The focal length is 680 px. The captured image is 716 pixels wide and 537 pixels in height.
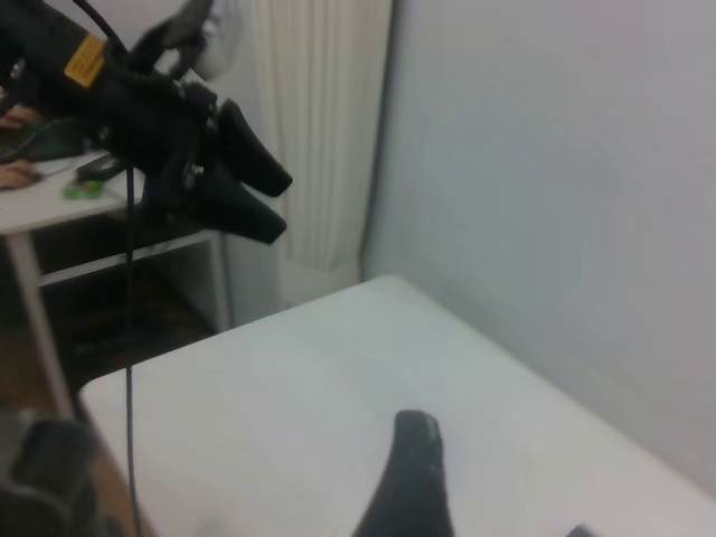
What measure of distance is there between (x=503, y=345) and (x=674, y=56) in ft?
1.70

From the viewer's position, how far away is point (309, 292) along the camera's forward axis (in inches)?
54.91

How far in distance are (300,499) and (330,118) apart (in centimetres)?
62.1

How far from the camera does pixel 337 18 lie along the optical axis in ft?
3.34

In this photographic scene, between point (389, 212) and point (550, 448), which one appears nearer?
point (550, 448)

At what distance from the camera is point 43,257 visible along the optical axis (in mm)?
1784

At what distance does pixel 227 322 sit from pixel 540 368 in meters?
1.18

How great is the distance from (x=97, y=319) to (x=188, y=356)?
118.6cm

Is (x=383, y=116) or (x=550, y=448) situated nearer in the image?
(x=550, y=448)

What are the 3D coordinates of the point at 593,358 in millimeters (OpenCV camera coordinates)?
(344, 118, 973)

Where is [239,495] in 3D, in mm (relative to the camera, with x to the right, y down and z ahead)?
(-133, 262, 816)

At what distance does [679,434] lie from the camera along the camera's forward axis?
2.941 ft

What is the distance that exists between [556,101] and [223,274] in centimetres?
125.5

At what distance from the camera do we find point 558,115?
88.6cm

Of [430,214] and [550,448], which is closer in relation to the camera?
[550,448]

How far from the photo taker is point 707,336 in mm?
815

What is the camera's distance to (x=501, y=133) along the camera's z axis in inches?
38.45

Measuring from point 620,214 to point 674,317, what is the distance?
14.2 centimetres

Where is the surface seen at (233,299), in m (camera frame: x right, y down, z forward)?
(-0.347, 0.070, 1.996)

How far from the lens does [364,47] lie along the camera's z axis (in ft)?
3.47

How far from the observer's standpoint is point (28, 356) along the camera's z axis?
2.00 metres
